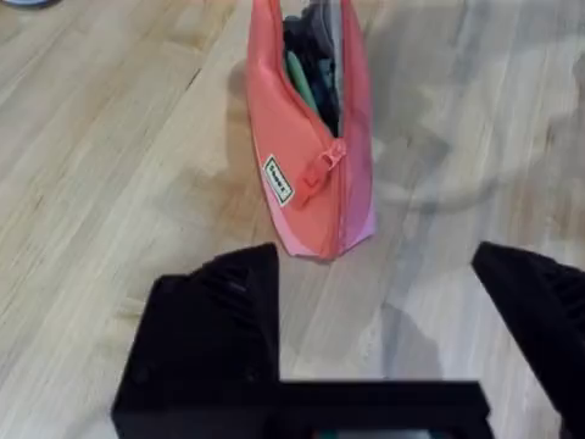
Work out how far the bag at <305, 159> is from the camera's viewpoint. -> Close to 12.0 in.
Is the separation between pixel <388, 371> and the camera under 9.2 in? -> no
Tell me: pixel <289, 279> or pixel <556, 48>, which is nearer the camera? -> Pixel <289, 279> is in front.
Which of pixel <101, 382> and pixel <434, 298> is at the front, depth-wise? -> It's pixel <101, 382>.
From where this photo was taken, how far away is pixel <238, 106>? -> Approximately 16.2 in.
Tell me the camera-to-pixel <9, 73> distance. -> I'd say 15.6 in.
